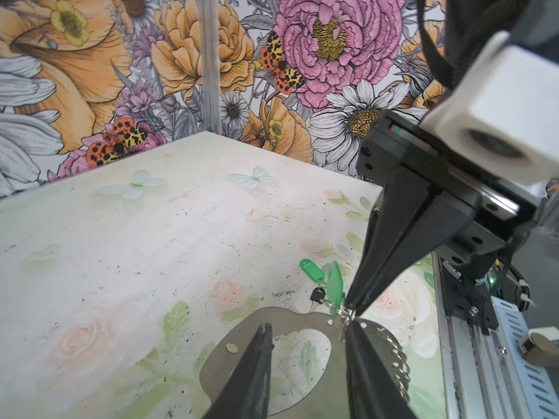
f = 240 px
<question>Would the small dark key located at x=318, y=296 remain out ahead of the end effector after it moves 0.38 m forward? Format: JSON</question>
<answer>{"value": false}</answer>
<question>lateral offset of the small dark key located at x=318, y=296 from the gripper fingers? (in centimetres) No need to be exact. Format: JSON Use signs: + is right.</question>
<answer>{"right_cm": 1}</answer>
